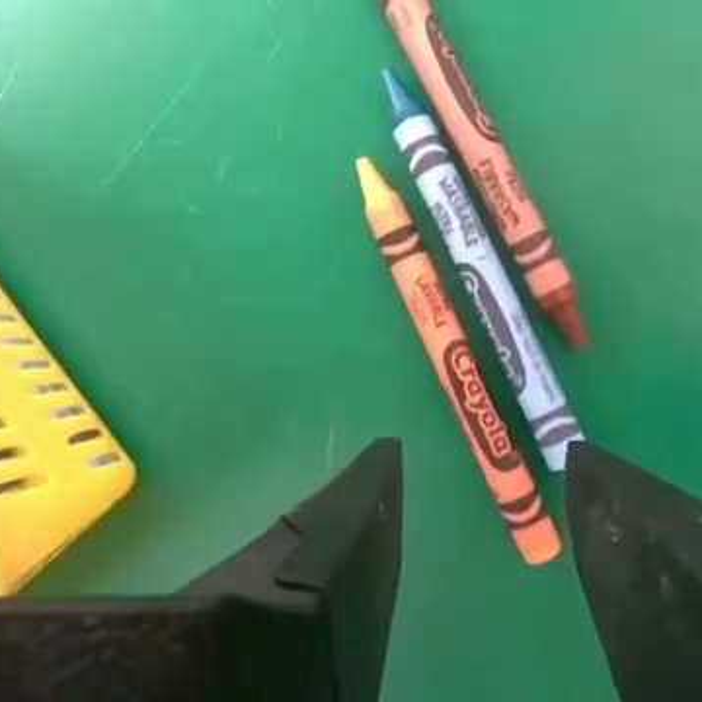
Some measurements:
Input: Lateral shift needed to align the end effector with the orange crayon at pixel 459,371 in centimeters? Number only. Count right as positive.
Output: -0.4
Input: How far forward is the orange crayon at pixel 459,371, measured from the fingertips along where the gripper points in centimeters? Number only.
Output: 2.5
